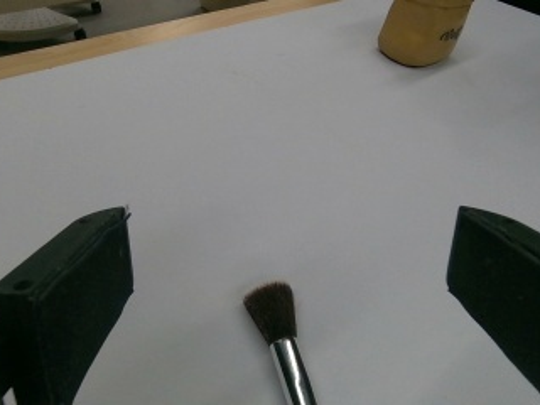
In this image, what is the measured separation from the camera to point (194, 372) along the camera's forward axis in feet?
0.565

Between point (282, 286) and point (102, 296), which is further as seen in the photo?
point (282, 286)

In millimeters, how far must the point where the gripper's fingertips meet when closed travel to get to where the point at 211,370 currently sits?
99

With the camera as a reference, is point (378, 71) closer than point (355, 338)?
No

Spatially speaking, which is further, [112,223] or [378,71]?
[378,71]

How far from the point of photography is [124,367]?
6.73 inches

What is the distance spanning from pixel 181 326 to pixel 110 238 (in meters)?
0.119

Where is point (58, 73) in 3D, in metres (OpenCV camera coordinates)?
(-0.206, -0.126, 0.344)

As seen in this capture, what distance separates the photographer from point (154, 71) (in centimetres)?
35.7

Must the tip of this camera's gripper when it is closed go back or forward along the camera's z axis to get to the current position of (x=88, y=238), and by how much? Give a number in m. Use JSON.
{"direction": "back", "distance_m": 0.038}

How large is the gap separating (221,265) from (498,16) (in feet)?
1.753

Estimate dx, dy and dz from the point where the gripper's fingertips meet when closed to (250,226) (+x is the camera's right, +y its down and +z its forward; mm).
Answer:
(-17, 8, 121)

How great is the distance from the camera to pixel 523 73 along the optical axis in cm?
40.0

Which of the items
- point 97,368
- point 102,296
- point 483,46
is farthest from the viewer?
point 483,46

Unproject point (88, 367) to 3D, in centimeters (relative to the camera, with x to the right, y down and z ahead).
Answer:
(-3.7, 3.4, 7.3)

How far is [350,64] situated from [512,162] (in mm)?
181

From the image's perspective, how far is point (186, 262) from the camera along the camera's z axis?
0.213 metres

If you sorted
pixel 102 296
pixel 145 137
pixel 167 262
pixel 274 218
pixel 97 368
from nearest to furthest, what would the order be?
1. pixel 102 296
2. pixel 97 368
3. pixel 167 262
4. pixel 274 218
5. pixel 145 137

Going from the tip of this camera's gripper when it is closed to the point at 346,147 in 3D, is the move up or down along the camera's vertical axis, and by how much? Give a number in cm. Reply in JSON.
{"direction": "up", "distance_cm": 5.1}

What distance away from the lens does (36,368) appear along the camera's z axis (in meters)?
0.060

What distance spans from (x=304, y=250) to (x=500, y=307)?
0.146 metres

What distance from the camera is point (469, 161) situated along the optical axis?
0.965 feet

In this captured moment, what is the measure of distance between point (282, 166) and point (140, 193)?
10.4 centimetres

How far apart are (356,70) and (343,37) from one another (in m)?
0.075

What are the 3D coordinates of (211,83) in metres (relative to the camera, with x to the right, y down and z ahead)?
(-0.056, -0.114, 0.347)

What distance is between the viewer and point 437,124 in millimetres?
326

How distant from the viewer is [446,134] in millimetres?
316
